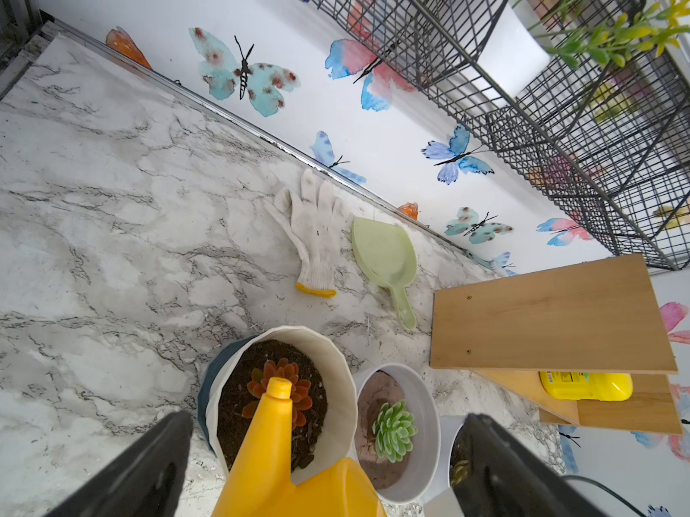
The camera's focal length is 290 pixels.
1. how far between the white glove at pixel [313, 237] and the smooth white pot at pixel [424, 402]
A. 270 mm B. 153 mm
A
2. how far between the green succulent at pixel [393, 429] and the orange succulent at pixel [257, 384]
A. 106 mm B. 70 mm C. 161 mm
C
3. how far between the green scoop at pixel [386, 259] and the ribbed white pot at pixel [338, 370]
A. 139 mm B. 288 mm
B
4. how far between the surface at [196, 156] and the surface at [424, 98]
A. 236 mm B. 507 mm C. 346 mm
C
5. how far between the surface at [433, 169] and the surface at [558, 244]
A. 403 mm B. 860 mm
A
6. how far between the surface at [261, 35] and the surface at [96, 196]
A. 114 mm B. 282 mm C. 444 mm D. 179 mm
B
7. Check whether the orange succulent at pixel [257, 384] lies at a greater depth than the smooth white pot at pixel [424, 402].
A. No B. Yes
A
